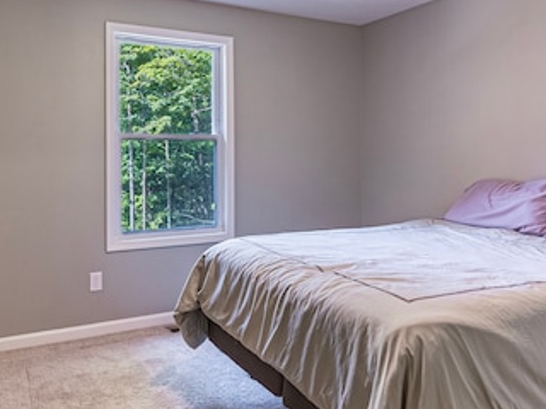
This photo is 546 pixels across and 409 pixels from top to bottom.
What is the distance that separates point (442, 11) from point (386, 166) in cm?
128

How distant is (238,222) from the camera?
3.89m

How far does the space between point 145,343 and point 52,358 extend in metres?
0.56

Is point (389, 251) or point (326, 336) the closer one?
point (326, 336)

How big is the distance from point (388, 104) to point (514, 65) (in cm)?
113

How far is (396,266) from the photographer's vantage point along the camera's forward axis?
2027mm

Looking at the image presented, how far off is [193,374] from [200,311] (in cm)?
45

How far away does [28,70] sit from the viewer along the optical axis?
3.03 metres

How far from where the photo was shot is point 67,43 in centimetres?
314

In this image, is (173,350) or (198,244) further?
(198,244)

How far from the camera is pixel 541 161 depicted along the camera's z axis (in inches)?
123

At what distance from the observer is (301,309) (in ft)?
5.94

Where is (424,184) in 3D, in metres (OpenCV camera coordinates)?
(1.16, -0.16, 3.93)

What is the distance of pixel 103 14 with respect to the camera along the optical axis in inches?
128

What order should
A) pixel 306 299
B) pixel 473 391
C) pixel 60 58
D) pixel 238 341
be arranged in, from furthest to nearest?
1. pixel 60 58
2. pixel 238 341
3. pixel 306 299
4. pixel 473 391

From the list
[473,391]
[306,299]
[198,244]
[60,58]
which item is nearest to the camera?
[473,391]

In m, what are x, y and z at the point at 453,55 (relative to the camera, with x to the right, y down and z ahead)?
(1.29, -1.08, 3.62)

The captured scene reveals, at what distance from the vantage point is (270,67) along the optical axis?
3941 mm

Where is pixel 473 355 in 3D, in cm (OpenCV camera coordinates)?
(55, 41, 144)

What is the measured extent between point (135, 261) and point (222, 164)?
967 mm

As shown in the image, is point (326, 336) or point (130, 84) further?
point (130, 84)

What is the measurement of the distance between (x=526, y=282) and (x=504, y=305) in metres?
0.28

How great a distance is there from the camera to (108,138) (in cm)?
332
